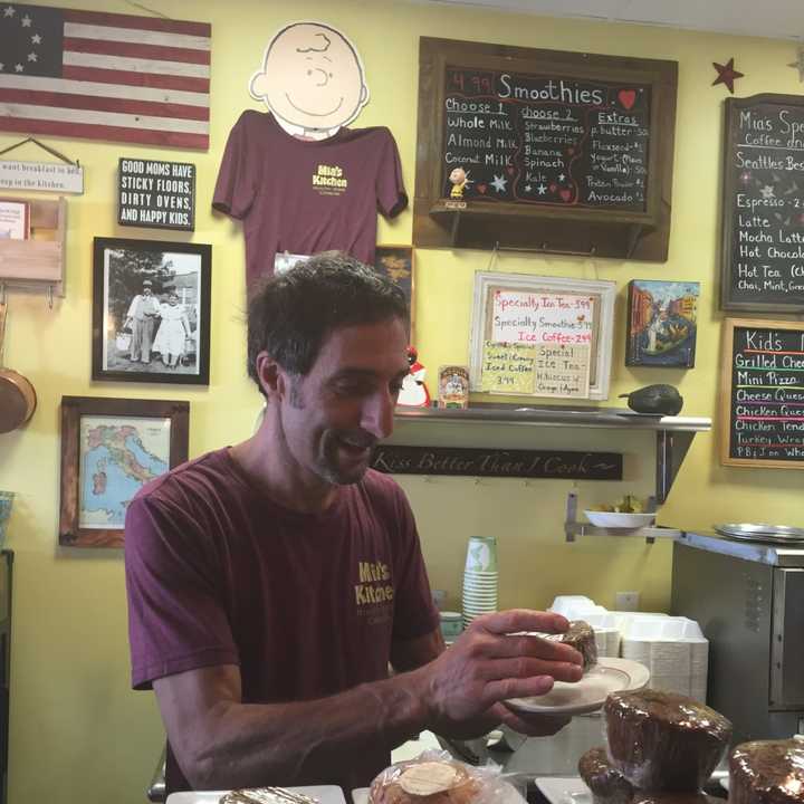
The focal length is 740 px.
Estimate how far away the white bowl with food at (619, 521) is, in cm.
262.5
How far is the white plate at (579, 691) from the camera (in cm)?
116.3
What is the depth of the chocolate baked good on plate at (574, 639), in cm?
131.7
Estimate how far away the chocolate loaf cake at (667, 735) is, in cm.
77.1
